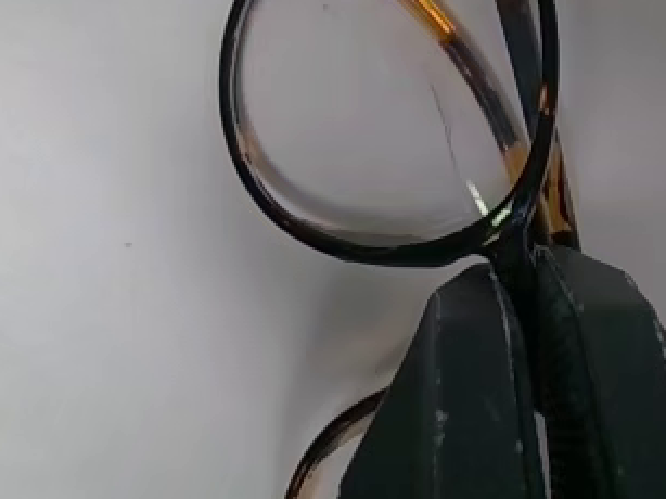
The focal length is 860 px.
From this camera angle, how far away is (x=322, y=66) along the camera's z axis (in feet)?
0.40

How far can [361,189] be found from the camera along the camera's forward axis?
4.73 inches

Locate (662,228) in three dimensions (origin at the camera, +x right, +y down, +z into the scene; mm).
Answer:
(47, -3, 119)

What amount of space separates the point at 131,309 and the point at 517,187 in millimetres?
54

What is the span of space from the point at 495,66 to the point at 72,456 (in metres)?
0.08

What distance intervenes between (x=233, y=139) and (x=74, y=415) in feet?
0.14

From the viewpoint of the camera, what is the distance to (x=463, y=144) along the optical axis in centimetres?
12.0

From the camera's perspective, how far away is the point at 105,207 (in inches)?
4.76

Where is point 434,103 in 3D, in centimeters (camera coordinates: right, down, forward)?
(1.5, -2.1, 12.0)

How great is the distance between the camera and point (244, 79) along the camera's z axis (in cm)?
12.2

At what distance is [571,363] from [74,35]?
85 millimetres

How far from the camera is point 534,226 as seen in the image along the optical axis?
110mm

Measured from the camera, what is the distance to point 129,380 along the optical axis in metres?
0.12

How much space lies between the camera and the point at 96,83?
122 mm

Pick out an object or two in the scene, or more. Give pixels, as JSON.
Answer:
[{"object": "glasses", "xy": [382, 83]}]
